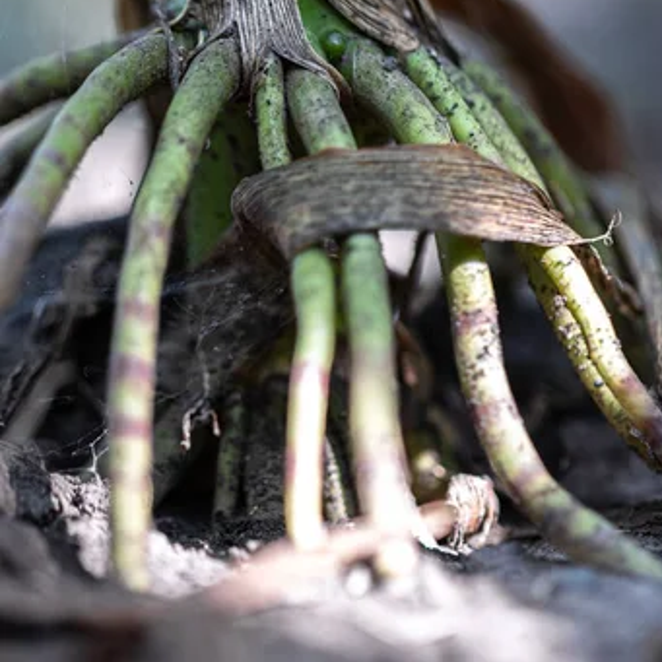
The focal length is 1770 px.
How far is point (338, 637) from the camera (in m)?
0.232
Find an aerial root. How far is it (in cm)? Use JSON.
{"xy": [148, 292], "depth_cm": 26.3}
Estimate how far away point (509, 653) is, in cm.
23.3
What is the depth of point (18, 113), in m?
0.335
